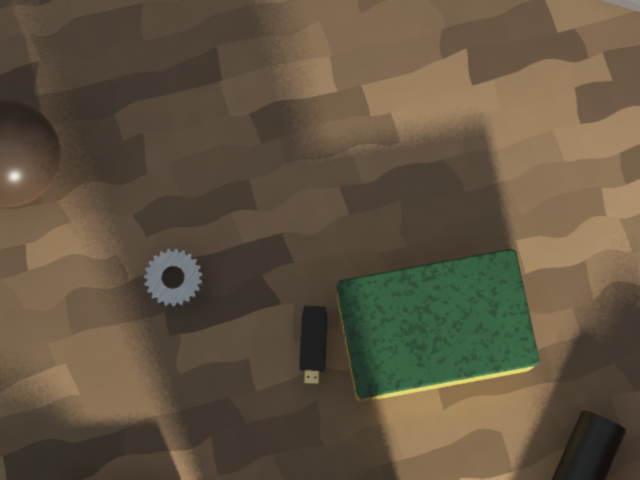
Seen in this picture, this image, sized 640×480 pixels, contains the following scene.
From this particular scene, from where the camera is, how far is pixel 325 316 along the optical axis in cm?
73.5

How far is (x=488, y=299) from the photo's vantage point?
27.94 inches

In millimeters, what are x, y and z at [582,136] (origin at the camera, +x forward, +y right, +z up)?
(760, 144, 57)

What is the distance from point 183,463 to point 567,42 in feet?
1.024

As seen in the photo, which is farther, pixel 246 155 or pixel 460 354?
pixel 246 155

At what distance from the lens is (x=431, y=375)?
703 millimetres

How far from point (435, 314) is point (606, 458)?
114mm

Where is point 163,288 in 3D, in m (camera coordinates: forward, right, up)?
(0.735, -0.083, -0.026)

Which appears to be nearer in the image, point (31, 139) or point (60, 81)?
point (31, 139)

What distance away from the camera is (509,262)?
713mm

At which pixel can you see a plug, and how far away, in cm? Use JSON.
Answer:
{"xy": [313, 343], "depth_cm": 73.2}

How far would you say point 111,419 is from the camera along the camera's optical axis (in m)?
0.733

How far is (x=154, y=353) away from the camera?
74.0 cm

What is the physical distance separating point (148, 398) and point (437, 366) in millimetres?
155

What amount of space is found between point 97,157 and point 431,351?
213 millimetres

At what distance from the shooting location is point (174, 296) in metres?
0.735

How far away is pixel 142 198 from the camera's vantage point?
75.5 centimetres

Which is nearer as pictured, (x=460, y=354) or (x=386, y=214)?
(x=460, y=354)
